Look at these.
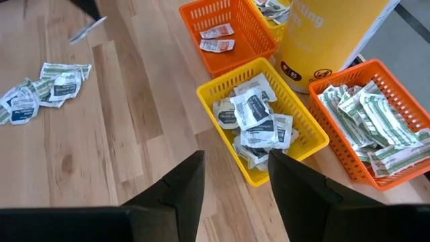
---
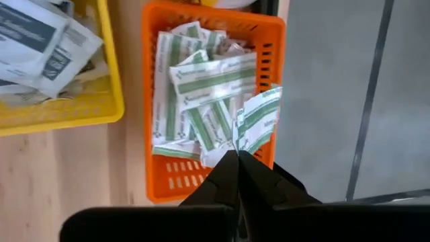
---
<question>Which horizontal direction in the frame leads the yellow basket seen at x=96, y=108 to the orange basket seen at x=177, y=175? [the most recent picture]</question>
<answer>right</answer>
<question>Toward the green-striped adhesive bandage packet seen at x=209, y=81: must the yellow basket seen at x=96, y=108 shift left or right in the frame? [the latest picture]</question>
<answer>right</answer>
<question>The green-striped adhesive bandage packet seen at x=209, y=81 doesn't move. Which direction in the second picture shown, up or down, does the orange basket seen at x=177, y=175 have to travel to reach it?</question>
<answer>up</answer>
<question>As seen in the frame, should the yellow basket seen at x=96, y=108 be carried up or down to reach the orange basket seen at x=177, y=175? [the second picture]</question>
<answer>down</answer>
